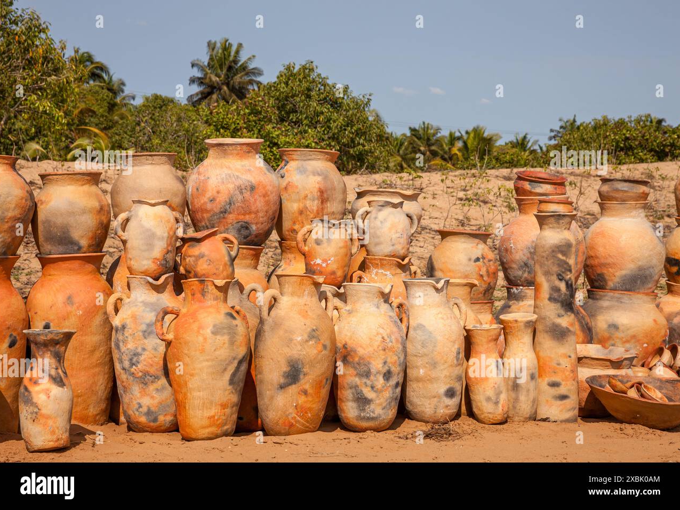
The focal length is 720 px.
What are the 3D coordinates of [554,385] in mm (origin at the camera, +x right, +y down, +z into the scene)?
(1561, 949, 5222)

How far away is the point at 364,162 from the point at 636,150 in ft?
23.2

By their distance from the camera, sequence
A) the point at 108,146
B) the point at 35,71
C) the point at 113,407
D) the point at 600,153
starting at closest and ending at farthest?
the point at 113,407 < the point at 35,71 < the point at 600,153 < the point at 108,146

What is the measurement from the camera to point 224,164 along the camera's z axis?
5.64m

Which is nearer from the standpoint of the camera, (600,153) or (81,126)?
(600,153)

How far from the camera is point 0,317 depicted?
15.6 feet

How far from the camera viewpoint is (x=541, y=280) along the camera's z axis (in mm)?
5367

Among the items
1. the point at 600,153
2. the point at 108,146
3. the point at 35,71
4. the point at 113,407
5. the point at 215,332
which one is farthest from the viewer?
the point at 108,146

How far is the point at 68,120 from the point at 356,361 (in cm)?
886

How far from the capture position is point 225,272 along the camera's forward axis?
16.1 ft

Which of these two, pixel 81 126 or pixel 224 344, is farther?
pixel 81 126

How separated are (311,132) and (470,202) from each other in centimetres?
363

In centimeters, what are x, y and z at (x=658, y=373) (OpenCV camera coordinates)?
(253, 94, 569)

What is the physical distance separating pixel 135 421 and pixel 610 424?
333 centimetres

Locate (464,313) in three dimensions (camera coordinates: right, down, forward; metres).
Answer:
(0.93, 0.44, 5.33)

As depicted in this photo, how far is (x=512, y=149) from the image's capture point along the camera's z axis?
2126cm

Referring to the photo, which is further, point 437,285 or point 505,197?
point 505,197

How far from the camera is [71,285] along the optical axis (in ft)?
16.7

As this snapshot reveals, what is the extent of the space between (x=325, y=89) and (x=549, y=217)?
9.89m

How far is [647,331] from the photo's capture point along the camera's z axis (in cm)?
609

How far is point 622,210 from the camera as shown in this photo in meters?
6.35

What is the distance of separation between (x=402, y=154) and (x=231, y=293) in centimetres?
2356

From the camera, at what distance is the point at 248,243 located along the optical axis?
570cm
